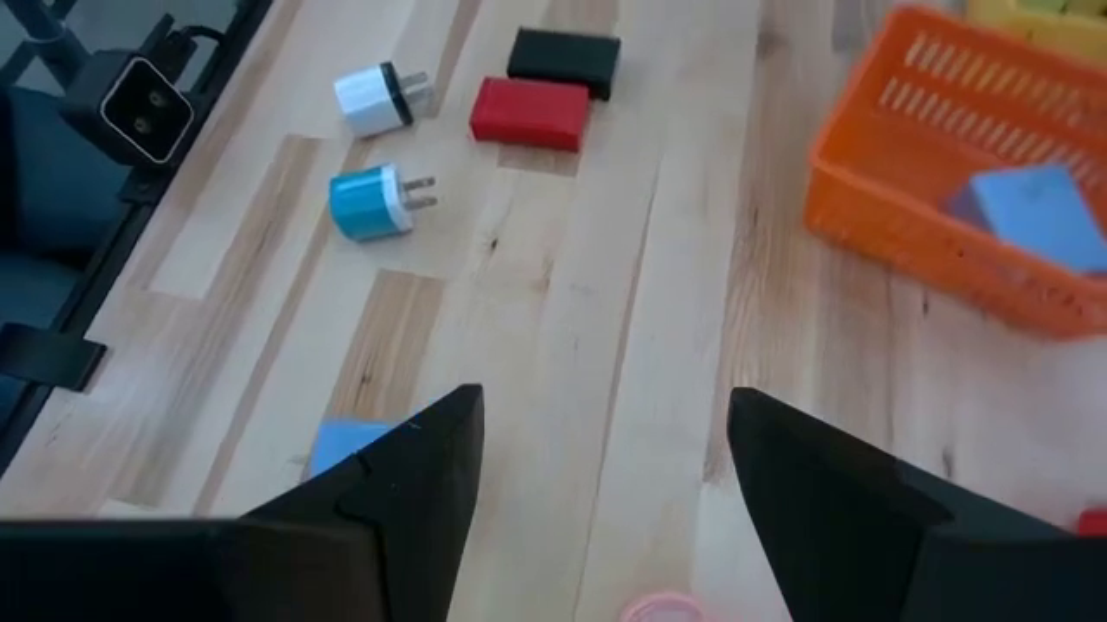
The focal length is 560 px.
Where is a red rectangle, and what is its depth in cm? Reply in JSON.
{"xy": [528, 113], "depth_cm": 30.8}
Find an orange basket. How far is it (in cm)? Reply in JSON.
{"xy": [962, 104], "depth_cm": 28.6}
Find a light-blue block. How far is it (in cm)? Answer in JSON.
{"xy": [1024, 204], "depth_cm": 25.4}
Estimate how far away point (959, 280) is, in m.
0.255
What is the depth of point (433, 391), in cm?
26.9
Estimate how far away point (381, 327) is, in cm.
28.3
